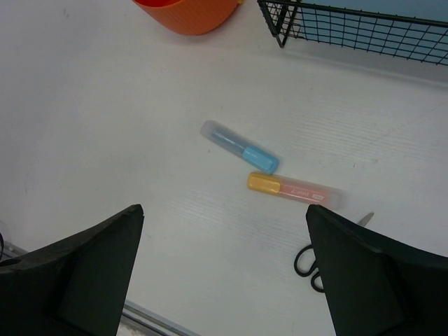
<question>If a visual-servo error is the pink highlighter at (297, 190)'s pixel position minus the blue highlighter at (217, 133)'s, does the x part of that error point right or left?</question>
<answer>right</answer>
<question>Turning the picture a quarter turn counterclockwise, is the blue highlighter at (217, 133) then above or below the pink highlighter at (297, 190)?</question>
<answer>below</answer>
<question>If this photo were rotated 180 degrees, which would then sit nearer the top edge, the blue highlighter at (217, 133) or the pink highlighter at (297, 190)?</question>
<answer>the pink highlighter</answer>
